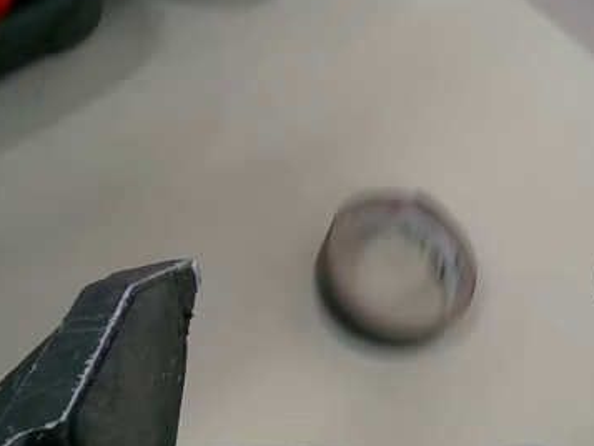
If you measured straight from the tape roll seen at 396,268 to the spot at pixel 303,258 with a ruler, what would you get? [cm] Reply in plain English. 3.2 centimeters
Please compute the straight-line distance between the spot at pixel 0,94 and the spot at pixel 408,217. [cm] Reply in plain English. About 14.2 centimeters.
From this vantage point, how far off is the tape roll seen at 396,268? [cm] Reply in plain English. Depth: 22.3 centimeters.
What distance separates the spot at pixel 0,94 from the camera? [cm] Reply in plain English. Looks like 22.4 centimeters.
What is the depth value of the spot at pixel 448,327? [cm] Reply in plain English. 21.6 centimeters from the camera.
